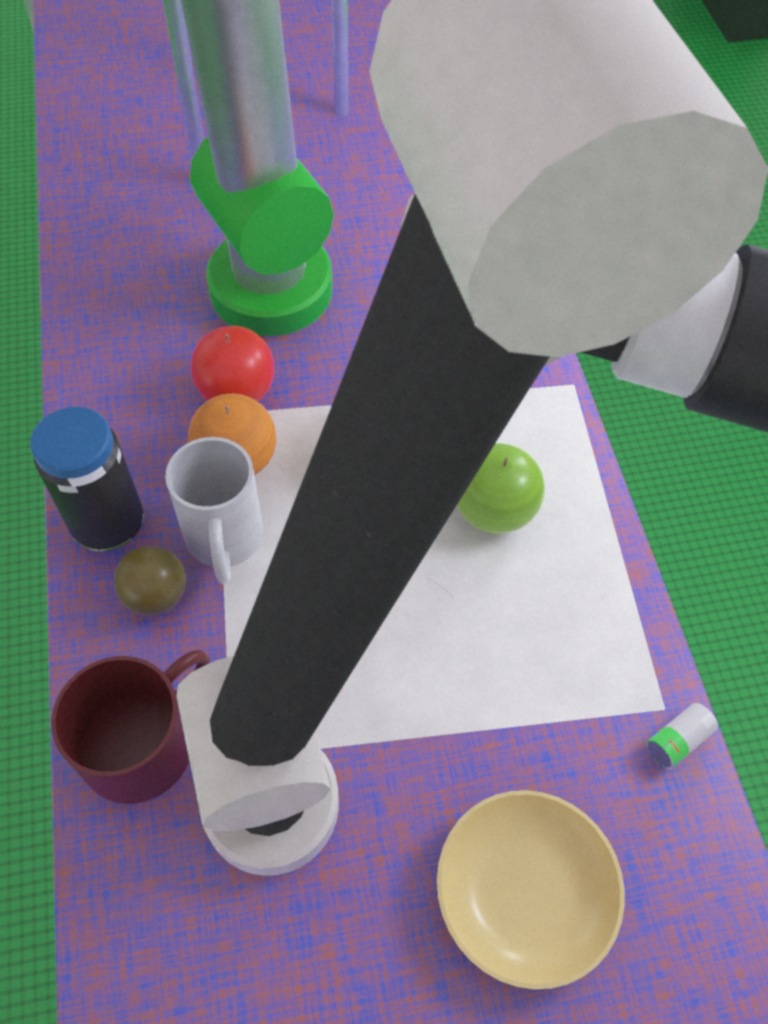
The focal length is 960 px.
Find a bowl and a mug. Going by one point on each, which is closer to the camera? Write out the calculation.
Bowl: at (530, 889), depth ≈ 68.7 cm
Mug: at (214, 484), depth ≈ 82.3 cm
Comparison: 68.7 < 82.3
Closer: bowl
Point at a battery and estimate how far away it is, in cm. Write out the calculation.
Location: (682, 735)
Edge pixels: (655, 758), (710, 712)
Size in the image = √((710 − 655)² + (758 − 712)²) = 72 px
Physical size ≈ 5.4 cm
Depth = focal length × physical size ÷ size in the image = 960 × 5.4 ÷ 72 = 72.0 cm
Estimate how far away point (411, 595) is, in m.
0.808
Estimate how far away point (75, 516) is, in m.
0.767
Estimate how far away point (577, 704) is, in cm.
76.2
